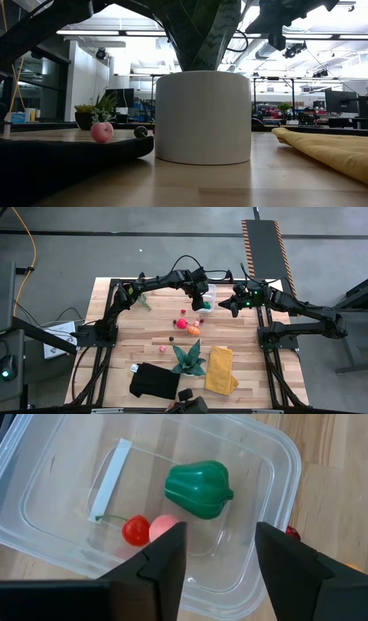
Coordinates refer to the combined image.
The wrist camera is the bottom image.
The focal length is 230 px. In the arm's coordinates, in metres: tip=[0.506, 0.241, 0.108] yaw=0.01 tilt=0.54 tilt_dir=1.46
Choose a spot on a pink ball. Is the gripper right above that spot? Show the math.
Pink ball: at (162, 524)
Spot straight below the gripper: (207, 536)
Offset right in the image ~ -0.039 m
Offset up in the image ~ 0.009 m
Image right, in the arm's axes = (cos(yaw), sin(yaw)) = (cos(0.01), sin(0.01)) = (1.000, 0.010)
Image up, in the arm's axes = (-sin(yaw), cos(yaw)) = (-0.010, 1.000)
Move = offset right * image right + offset up * image up = -0.039 * (1.000, 0.010) + 0.009 * (-0.010, 1.000) = (-0.039, 0.009) m
Goal = tip + move = (0.506, 0.241) + (-0.039, 0.009) = (0.467, 0.250) m
Length of the move = sqrt((-0.039)**2 + 0.009**2) = 0.040 m
Lined up (within 0.02 m)? 0.040 >= 0.02, so no
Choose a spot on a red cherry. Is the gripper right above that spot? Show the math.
Red cherry: at (136, 530)
Spot straight below the gripper: (207, 536)
Offset right in the image ~ -0.062 m
Offset up in the image ~ 0.006 m
Image right, in the arm's axes = (cos(yaw), sin(yaw)) = (cos(0.01), sin(0.01)) = (1.000, 0.010)
Image up, in the arm's axes = (-sin(yaw), cos(yaw)) = (-0.010, 1.000)
Move = offset right * image right + offset up * image up = -0.062 * (1.000, 0.010) + 0.006 * (-0.010, 1.000) = (-0.062, 0.005) m
Goal = tip + move = (0.506, 0.241) + (-0.062, 0.005) = (0.444, 0.246) m
Length of the move = sqrt((-0.062)**2 + 0.005**2) = 0.062 m
Lined up (within 0.02 m)? 0.062 >= 0.02, so no
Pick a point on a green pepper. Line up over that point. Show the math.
Green pepper: at (199, 489)
Spot straight below the gripper: (207, 536)
Offset right in the image ~ -0.010 m
Offset up in the image ~ 0.036 m
Image right, in the arm's axes = (cos(yaw), sin(yaw)) = (cos(0.01), sin(0.01)) = (1.000, 0.010)
Image up, in the arm's axes = (-sin(yaw), cos(yaw)) = (-0.010, 1.000)
Move = offset right * image right + offset up * image up = -0.010 * (1.000, 0.010) + 0.036 * (-0.010, 1.000) = (-0.010, 0.036) m
Goal = tip + move = (0.506, 0.241) + (-0.010, 0.036) = (0.496, 0.277) m
Length of the move = sqrt((-0.010)**2 + 0.036**2) = 0.037 m
Lined up before moving (within 0.02 m)? 0.037 >= 0.02, so no
